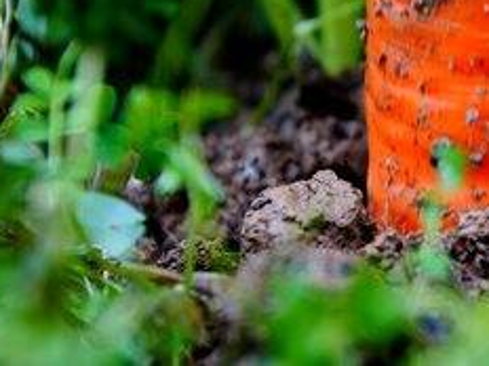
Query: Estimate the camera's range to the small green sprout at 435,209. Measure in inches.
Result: Around 13.2 in
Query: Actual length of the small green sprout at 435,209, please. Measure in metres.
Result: Around 0.019 m
